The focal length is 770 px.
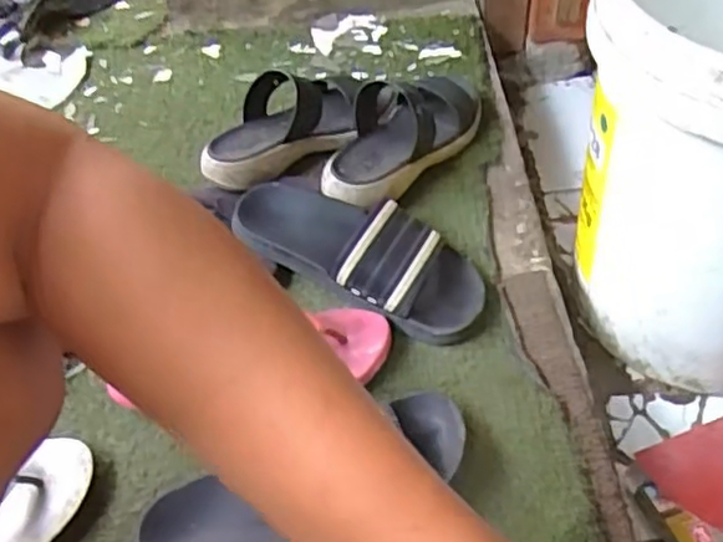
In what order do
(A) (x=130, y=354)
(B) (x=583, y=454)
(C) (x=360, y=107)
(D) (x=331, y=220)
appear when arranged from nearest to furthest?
1. (A) (x=130, y=354)
2. (B) (x=583, y=454)
3. (D) (x=331, y=220)
4. (C) (x=360, y=107)

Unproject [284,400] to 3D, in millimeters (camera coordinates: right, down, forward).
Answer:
(-27, 45, 267)

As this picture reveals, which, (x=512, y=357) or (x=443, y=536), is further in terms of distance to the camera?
(x=512, y=357)

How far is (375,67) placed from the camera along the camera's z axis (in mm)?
1057

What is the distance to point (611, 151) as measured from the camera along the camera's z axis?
653 mm

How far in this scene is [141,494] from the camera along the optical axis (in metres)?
0.64

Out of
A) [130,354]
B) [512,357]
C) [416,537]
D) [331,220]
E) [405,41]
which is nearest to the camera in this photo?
[416,537]

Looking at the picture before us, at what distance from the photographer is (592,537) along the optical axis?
575 millimetres

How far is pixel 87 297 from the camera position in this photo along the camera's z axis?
10.87 inches

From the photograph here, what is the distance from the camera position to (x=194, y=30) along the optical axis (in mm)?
1213

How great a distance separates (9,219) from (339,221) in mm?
522

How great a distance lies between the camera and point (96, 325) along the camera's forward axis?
0.28 m

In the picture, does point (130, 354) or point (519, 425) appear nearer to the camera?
point (130, 354)

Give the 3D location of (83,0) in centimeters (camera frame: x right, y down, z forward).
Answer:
(-49.1, -47.9, 136.7)

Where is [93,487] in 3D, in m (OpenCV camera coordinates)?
(-0.227, 0.184, 0.654)

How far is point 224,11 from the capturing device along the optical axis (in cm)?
118.7

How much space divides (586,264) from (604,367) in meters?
0.11

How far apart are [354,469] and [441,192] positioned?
60.6cm

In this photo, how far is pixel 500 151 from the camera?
34.54 inches

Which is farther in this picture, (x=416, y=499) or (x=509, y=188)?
(x=509, y=188)

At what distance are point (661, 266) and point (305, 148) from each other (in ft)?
1.35

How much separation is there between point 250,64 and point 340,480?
3.168 ft

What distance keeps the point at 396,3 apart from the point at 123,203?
921 mm
